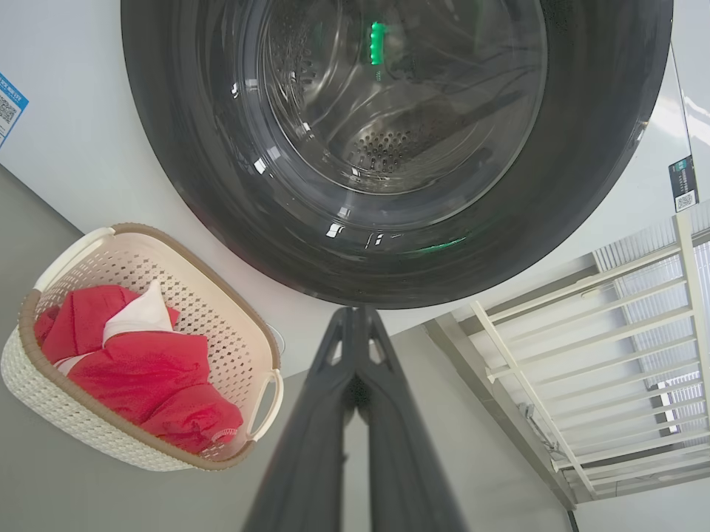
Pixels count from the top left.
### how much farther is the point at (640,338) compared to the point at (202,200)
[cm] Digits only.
113.8

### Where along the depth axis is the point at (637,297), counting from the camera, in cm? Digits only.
137.6

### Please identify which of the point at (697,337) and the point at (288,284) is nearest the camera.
point at (288,284)

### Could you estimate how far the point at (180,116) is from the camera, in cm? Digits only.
35.4

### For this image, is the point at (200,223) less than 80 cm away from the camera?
Yes.

